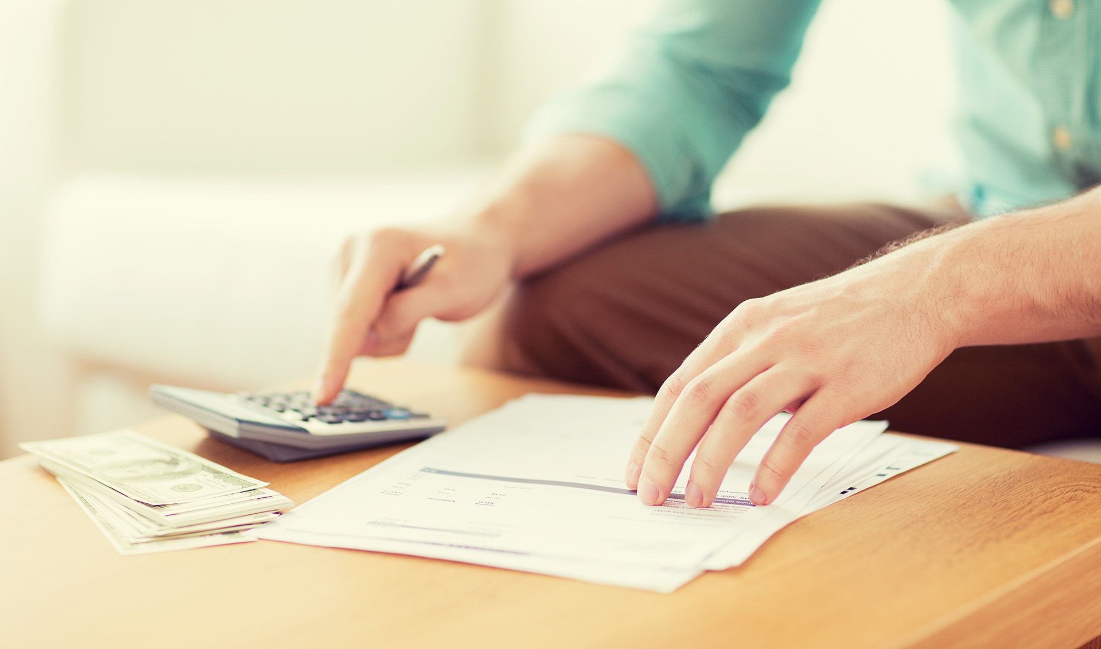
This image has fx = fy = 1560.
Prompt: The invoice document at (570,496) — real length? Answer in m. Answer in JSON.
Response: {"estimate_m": 0.314}

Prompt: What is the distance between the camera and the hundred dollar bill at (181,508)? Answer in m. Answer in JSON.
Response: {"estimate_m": 0.749}

